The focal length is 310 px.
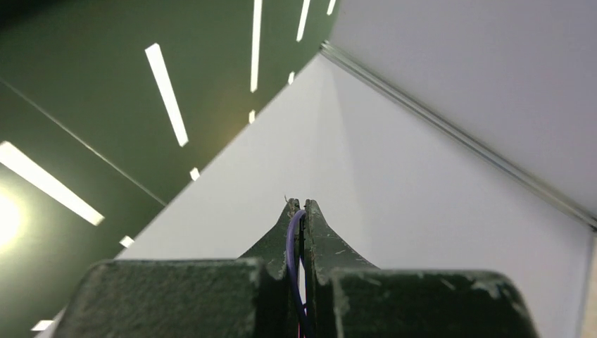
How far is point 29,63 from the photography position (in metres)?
1.074

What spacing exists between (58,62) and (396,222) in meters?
1.296

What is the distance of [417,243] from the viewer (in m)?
0.752

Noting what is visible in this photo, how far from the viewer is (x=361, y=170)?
81.4cm

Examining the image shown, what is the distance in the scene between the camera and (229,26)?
1.402 metres

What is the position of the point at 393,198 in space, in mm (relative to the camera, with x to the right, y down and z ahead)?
(234, 76, 794)

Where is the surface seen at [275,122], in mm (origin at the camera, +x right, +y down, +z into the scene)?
(-76, -128, 833)

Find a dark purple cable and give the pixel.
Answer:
[290, 244]

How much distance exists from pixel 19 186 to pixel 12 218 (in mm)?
101

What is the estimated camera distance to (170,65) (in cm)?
121.5

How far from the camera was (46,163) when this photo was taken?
0.990 meters

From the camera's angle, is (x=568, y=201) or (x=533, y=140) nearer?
(x=533, y=140)

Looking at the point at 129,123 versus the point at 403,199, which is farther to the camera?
the point at 129,123

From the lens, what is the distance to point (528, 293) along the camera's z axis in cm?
74.5

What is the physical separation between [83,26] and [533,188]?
1670 millimetres

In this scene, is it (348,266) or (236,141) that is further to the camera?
(236,141)

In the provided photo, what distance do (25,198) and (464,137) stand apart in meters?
1.358

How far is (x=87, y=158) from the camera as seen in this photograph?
1.031 metres
